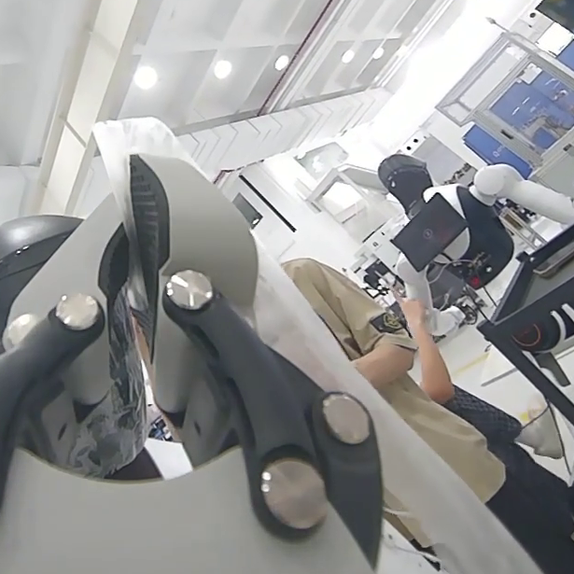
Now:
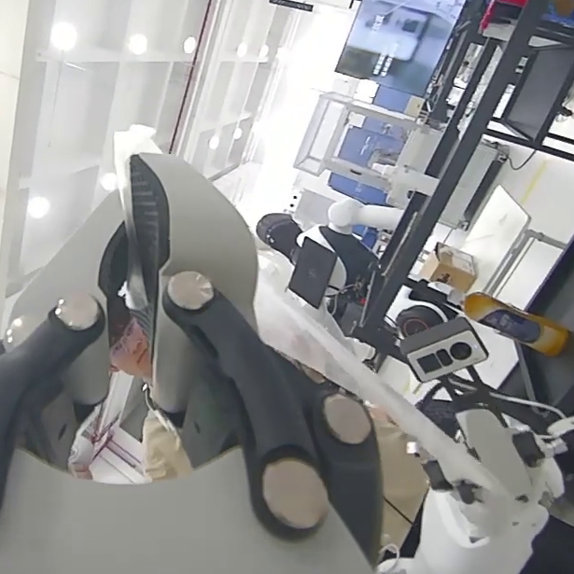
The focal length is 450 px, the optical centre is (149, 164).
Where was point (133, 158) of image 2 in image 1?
moved
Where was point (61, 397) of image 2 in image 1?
on the gripper
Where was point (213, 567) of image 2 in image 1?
on the gripper
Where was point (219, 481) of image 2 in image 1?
on the gripper
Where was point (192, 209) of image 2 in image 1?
moved
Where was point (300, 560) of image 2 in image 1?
on the gripper
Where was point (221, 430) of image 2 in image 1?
on the gripper
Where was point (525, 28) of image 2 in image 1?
out of view
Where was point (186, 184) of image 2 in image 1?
moved
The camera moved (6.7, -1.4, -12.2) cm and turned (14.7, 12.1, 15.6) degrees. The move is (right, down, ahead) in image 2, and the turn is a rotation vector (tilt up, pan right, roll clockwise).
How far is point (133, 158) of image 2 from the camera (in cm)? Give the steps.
Same point in image 1: it moved, so can't triangulate
Depth by eye ≈ 11.6 cm
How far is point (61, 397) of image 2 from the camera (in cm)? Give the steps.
Same point in image 1: it moves with the camera, so can't triangulate
Depth by eye ≈ 7.6 cm
